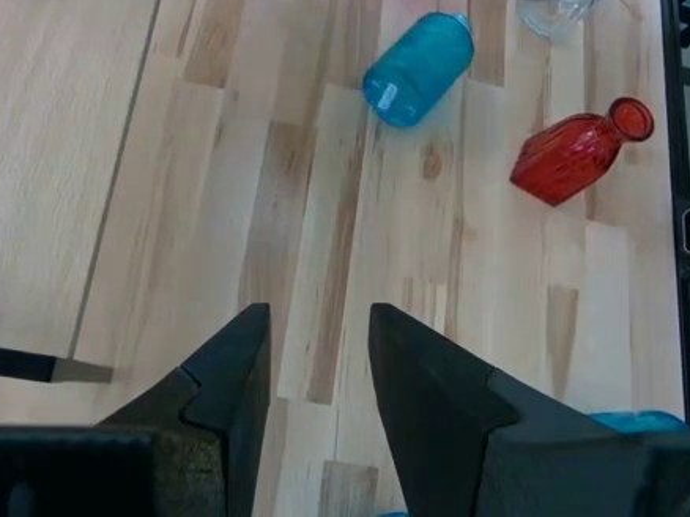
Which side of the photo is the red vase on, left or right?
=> right
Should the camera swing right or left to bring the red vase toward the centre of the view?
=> right
